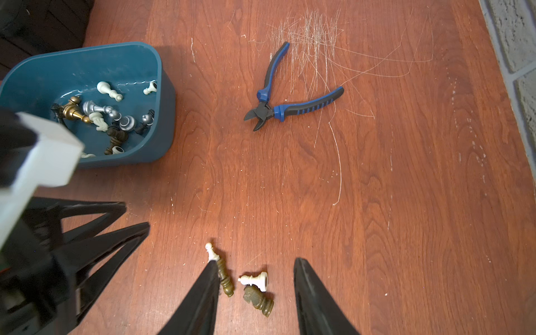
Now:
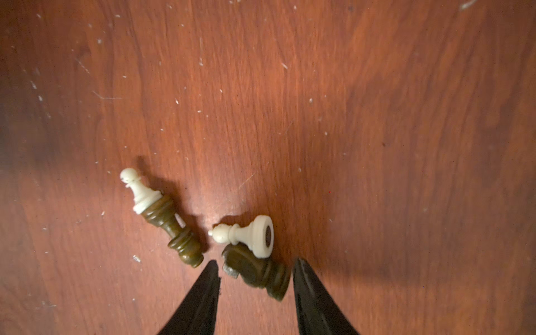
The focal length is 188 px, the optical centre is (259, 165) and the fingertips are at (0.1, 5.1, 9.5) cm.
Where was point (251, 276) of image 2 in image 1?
[256, 303]
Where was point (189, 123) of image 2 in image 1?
[238, 226]
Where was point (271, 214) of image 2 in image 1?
[267, 272]
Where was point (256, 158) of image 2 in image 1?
[264, 245]
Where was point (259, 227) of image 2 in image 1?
[263, 277]
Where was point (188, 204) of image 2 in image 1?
[229, 263]
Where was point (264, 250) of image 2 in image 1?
[264, 288]
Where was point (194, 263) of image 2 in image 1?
[229, 294]
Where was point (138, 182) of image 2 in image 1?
[212, 249]
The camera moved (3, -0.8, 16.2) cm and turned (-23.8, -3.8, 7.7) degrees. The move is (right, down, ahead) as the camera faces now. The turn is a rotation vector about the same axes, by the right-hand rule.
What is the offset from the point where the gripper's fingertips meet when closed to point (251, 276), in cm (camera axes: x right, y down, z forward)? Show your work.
Match in image 1: (256, 303)
Lens distortion: small, but non-square pixels can throw off triangulation
Estimated depth ≈ 9.6 cm
Right of the camera ≈ -0.4 cm
Down from the camera ≈ 5.3 cm
Offset = (right, down, depth) - fingertips = (-0.4, 5.3, 9.6) - (0.1, 5.1, 9.5) = (-0.5, 0.2, 0.1) cm
Would the fingertips close on that exact spot? yes
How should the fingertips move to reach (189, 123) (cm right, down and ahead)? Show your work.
Match in image 1: (238, 226)
Lens distortion: small
Corrected for the turn = (238, 226) rotated by (23.8, 3.8, -7.7) degrees = (254, 147)
Disparity in x = 254 - 189 = 65 px
Pixels from centre = 254 - 259 = -5 px
Depth = (focal length × move right - pixels from centre × move ahead) / disparity = (188 × 3 - (-5) × 16.2) / 65 = (564 - (-81)) / 65 = 645 / 65 = 9.9 cm
Right of the camera = (x - centre x) × depth / focal length = (189 - 259) × 9.9 / 188 = -3.7 cm
Down from the camera = (y - centre y) × depth / focal length = (123 - 165) × 9.9 / 188 = -2.2 cm
Offset = (right, down, depth) - fingertips = (-3.7, -2.2, 9.9) - (0.1, 5.1, 9.5) = (-3.8, -7.3, 0.4) cm
Would the fingertips close on that exact spot? no
